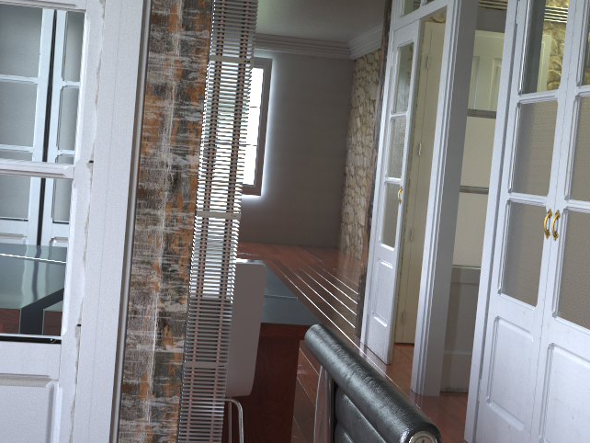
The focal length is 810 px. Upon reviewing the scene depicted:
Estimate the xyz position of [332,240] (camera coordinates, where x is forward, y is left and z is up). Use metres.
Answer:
(12.16, -0.55, -0.28)

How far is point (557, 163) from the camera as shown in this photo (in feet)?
10.6

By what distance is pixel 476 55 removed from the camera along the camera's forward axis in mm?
4586

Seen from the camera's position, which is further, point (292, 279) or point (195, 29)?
point (292, 279)

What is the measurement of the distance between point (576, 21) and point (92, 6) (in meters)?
1.95

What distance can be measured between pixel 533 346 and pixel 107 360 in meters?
1.88

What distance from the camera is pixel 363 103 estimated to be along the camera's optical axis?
37.0 ft

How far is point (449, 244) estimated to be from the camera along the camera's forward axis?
4.54 m

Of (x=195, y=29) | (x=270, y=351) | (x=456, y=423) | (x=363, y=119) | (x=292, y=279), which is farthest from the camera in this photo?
(x=363, y=119)

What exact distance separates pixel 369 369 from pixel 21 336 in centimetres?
144

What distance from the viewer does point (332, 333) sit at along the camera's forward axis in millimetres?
1070

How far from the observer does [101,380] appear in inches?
83.4

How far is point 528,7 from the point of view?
3.58m

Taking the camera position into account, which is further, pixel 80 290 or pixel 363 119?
pixel 363 119

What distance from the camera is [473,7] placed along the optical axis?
4443mm

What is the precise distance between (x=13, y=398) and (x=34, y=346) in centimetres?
15

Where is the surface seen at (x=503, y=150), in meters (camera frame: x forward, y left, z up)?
(3.71, -0.94, 0.32)

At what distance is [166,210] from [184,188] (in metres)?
0.07

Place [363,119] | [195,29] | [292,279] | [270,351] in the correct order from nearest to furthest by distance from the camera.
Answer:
[195,29] → [270,351] → [292,279] → [363,119]

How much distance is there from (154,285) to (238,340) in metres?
0.54

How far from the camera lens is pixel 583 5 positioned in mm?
3104

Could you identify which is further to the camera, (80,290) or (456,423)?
(456,423)

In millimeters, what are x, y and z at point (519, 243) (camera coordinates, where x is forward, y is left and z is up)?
(3526, -961, -91)
